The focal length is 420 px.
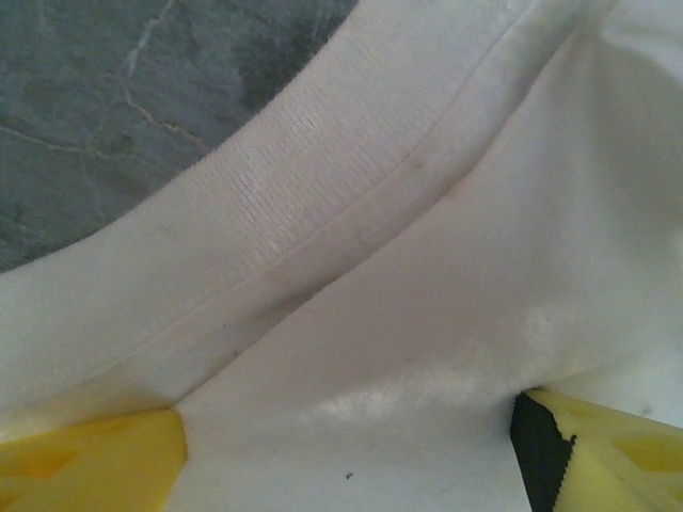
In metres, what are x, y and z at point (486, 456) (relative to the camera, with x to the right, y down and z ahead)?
(0.035, 0.047, 0.098)

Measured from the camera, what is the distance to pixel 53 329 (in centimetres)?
8.3

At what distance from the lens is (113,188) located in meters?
0.07

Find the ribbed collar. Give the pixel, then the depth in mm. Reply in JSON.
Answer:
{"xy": [267, 213], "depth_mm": 76}

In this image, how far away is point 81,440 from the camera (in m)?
0.07

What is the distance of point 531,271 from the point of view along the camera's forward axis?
0.08m

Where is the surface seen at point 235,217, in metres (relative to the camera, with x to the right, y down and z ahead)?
(-0.018, -0.007, 0.076)

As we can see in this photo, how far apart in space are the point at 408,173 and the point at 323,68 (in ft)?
0.07

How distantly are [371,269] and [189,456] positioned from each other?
5.7cm

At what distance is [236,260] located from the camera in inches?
3.09

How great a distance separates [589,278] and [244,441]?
79 mm

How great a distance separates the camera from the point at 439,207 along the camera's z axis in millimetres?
77

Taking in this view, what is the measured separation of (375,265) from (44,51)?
65mm

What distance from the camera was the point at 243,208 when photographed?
0.08 metres

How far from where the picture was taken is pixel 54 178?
73 millimetres
